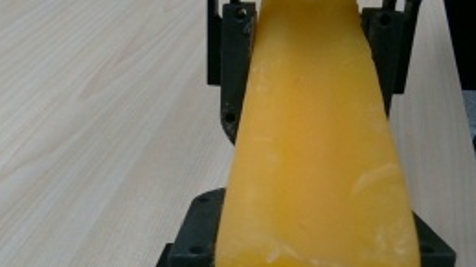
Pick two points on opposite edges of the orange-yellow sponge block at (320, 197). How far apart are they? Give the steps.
Real size ≈ 3.0 cm
Edges: (226, 197), (407, 197)
Size in the image = 407 − 226 = 181 px
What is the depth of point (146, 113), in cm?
26.5
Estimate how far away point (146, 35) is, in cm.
34.1
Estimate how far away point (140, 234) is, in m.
0.196
